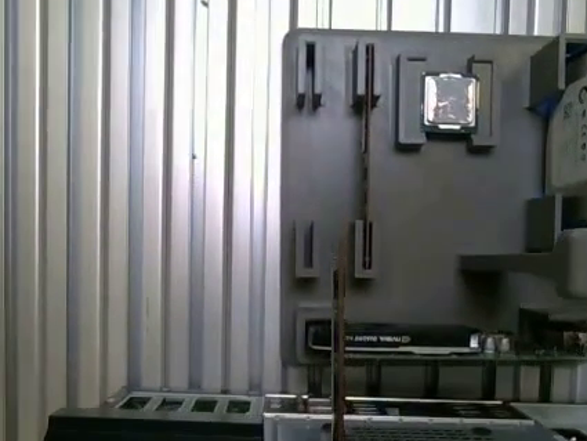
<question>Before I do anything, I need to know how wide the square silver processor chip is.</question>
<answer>It's about 34 millimeters across.</answer>
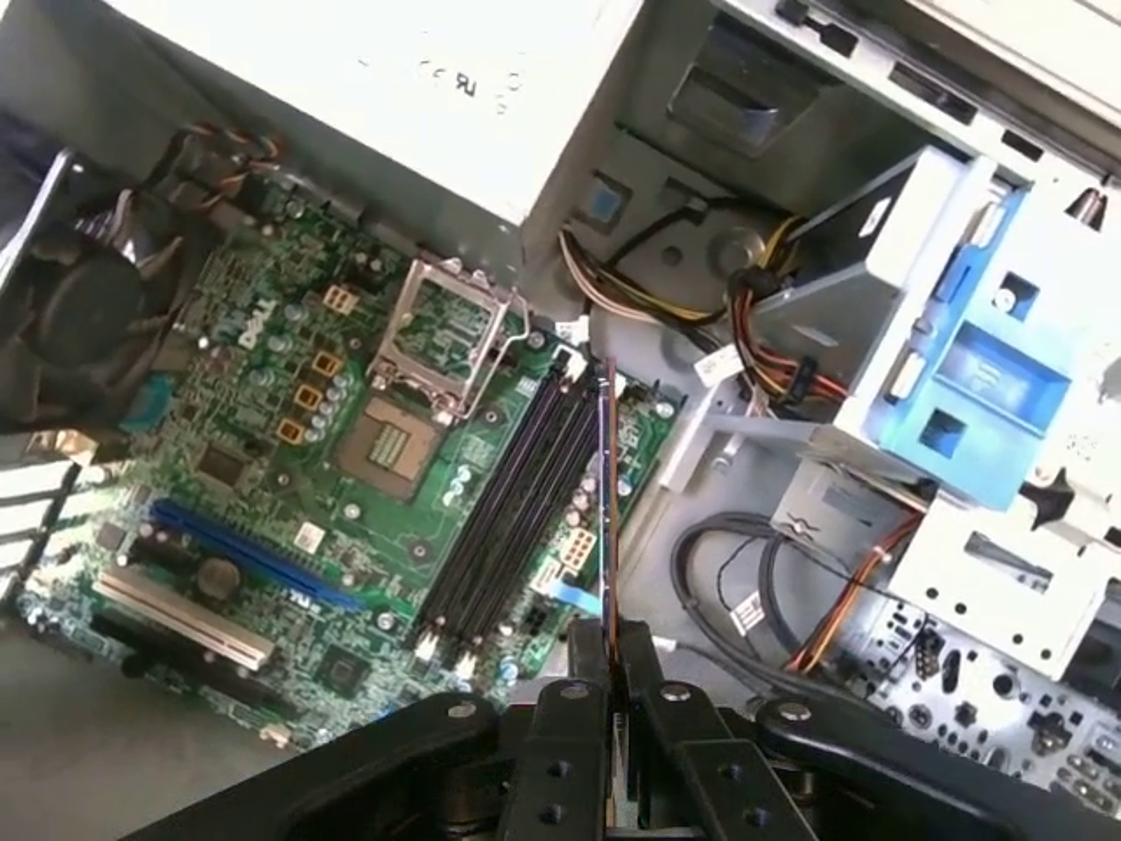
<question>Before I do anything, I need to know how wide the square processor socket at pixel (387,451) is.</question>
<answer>It's about 41 millimeters across.</answer>
